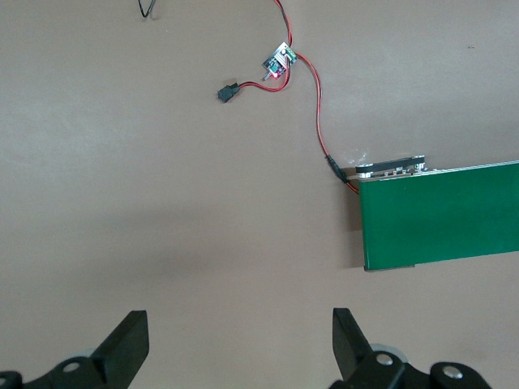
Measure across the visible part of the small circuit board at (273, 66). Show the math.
True size: about 6.4 cm
Opposite edges: (263, 77), (291, 49)
Size in pixels = sqrt((291 - 263)^2 + (77 - 49)^2) = 40 px
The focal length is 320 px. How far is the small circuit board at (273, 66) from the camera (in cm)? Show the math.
Depth = focal length * true size / size in pixels = 320 * 6.4 / 40 = 51.2 cm
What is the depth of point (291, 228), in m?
0.58
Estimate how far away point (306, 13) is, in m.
0.52
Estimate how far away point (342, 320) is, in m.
0.14
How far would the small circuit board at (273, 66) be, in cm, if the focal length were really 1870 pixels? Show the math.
Depth = focal length * true size / size in pixels = 1870 * 6.4 / 40 = 299.2 cm
